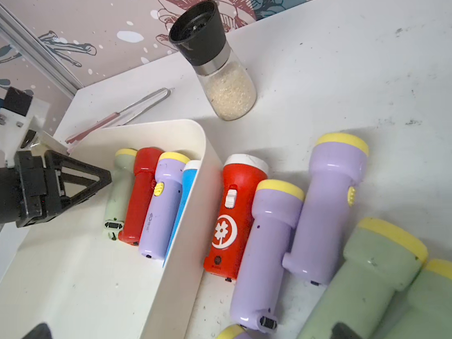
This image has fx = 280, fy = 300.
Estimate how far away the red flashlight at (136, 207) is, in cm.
34.9
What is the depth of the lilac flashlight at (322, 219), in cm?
22.3
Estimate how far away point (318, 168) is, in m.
0.25
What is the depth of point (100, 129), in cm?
40.5
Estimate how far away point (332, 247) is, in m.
0.22
